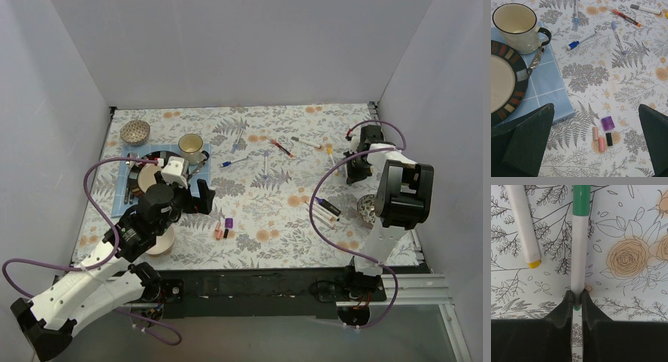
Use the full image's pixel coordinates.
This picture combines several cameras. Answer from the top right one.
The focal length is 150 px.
Prompt: Give the lateral move that would center the gripper on the dark-rimmed plate at (497, 77).
Response: Left: 23.7 cm

Prompt: Give the lateral move that would center the gripper on the mug at (514, 27).
Response: Left: 21.5 cm

Prompt: Determine the axial distance between the fingertips and the mug at (514, 27).
Response: 27.3 cm

